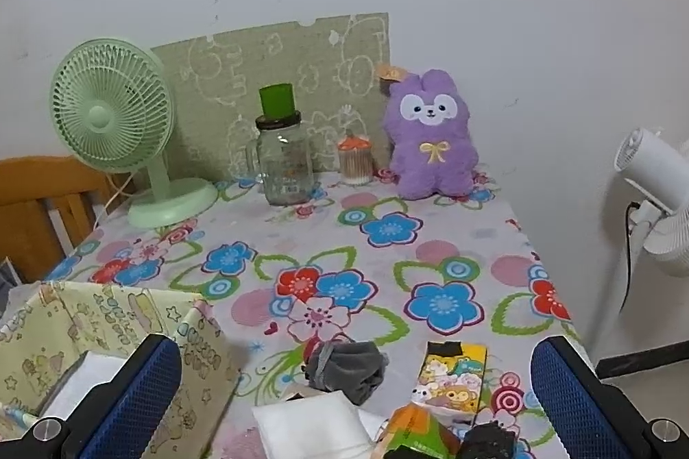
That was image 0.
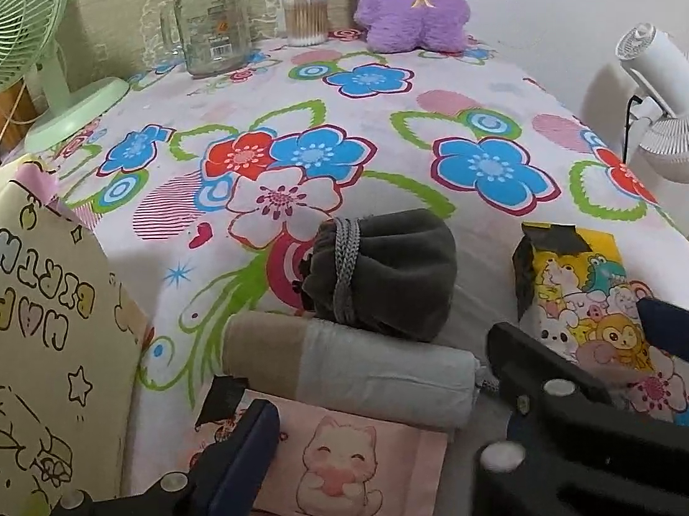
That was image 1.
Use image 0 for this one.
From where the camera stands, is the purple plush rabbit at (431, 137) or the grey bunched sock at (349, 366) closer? That would be the grey bunched sock.
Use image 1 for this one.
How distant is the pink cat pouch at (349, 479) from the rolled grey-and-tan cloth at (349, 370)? Estimated: 1.5 in.
